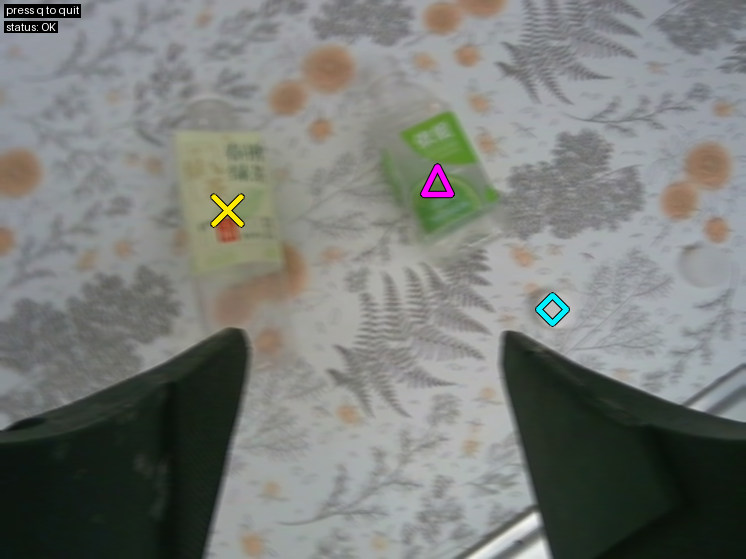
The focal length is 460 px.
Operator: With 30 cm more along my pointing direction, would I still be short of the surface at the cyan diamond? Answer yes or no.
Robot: no
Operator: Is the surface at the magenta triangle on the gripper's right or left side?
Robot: right
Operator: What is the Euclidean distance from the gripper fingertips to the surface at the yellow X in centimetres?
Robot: about 19.1 cm
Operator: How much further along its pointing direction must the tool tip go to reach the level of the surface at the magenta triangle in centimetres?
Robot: about 16.9 cm
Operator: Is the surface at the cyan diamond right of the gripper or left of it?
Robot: right
